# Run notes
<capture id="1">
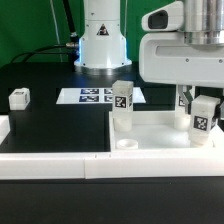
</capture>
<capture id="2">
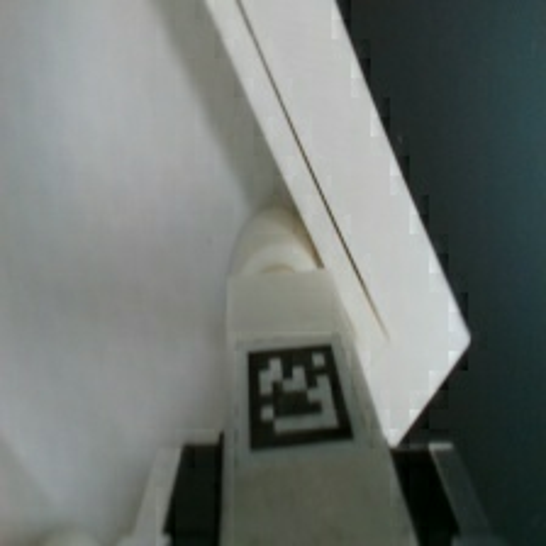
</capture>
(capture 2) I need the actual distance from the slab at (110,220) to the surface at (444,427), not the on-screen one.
about 148 millimetres
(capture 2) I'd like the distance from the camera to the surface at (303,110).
about 116 millimetres
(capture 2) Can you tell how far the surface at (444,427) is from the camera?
about 171 millimetres
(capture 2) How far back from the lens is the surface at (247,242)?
about 136 millimetres
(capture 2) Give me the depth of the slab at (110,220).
about 143 millimetres
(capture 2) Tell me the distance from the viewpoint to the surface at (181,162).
about 142 millimetres
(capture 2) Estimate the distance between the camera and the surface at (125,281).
about 148 millimetres
